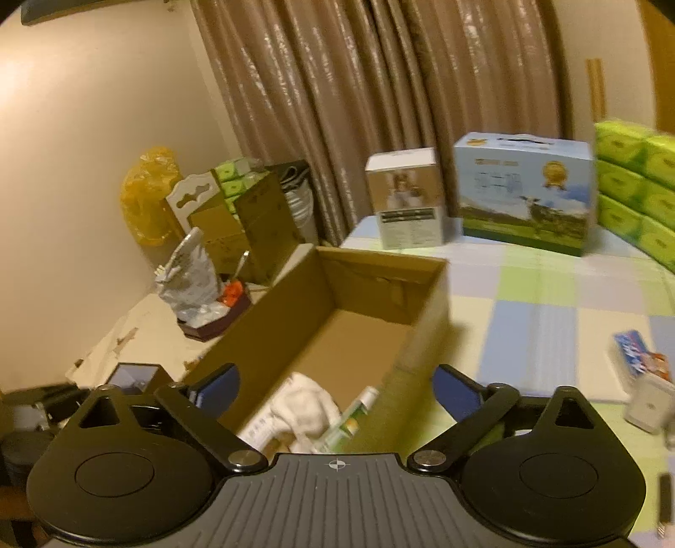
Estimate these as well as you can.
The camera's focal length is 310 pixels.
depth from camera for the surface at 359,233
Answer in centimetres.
77cm.
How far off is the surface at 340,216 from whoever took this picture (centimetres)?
Approximately 177cm.
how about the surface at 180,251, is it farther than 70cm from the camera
yes
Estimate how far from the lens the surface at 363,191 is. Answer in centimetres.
I'd estimate 168cm.
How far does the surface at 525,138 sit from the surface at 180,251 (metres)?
Somewhere around 1.11m.
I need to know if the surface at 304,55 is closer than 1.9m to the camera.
yes
